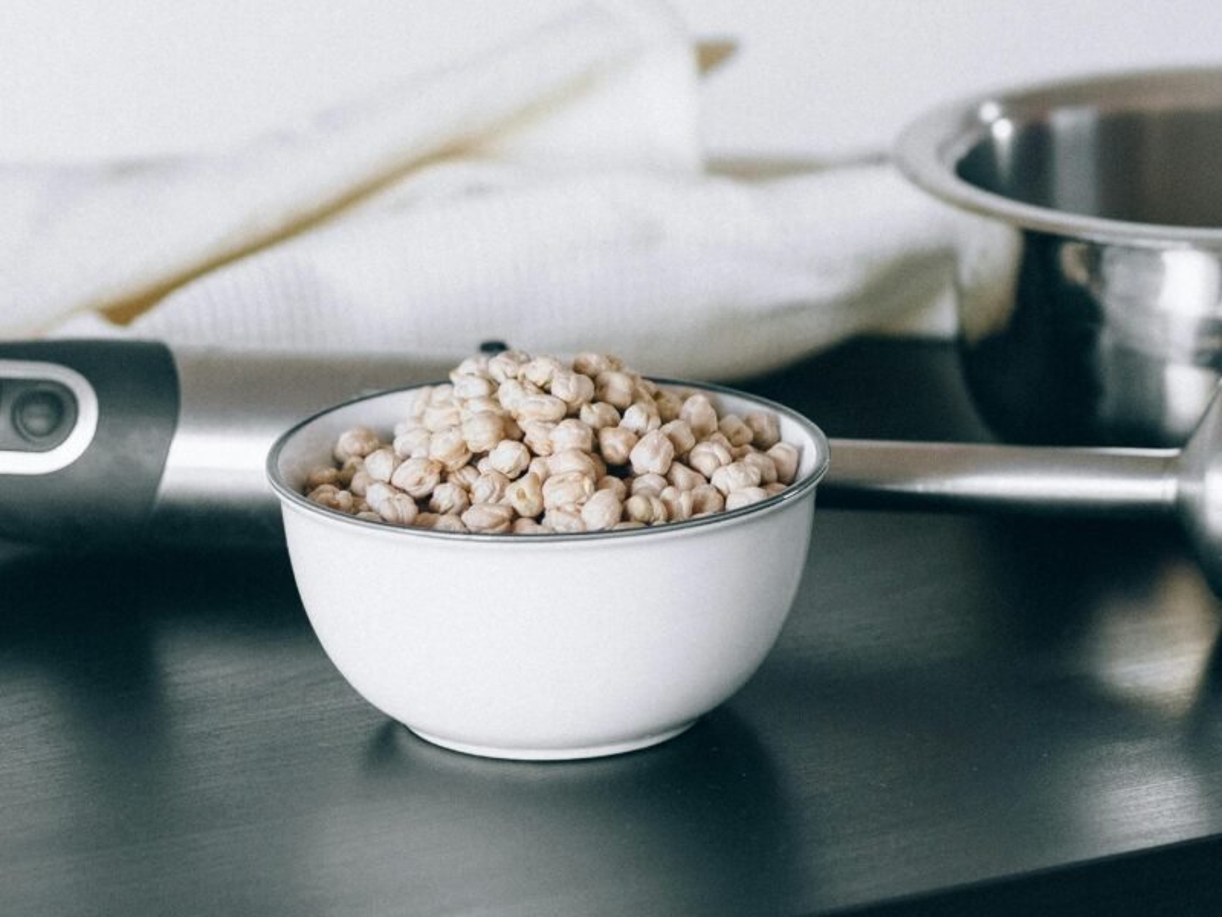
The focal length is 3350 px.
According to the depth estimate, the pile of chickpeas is seventy-four centimetres from the camera.
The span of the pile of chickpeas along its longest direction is eleven centimetres.
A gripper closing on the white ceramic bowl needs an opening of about eleven centimetres.
